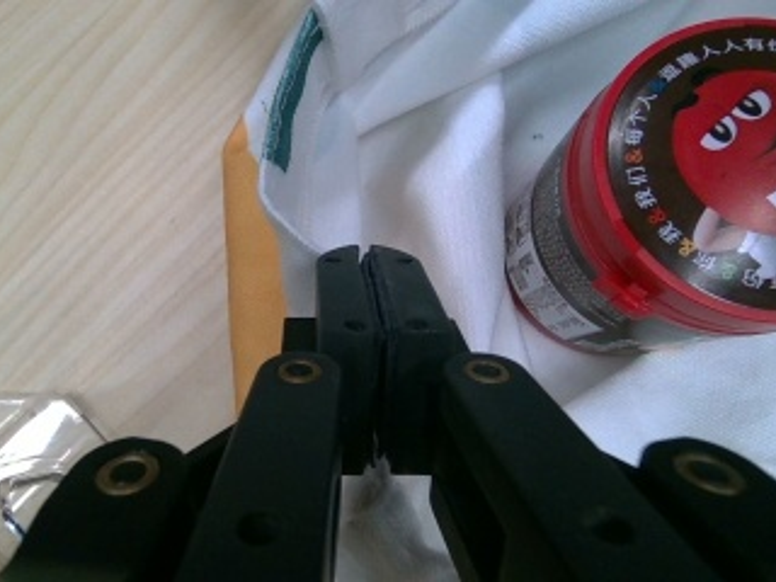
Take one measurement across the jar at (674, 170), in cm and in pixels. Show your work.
True span ≈ 6.6 cm
Endpoints: (674, 35), (674, 343)
Apparent span = 343 - 35 = 308 px
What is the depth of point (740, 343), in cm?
15.1
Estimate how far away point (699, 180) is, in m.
0.100
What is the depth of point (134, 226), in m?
0.188
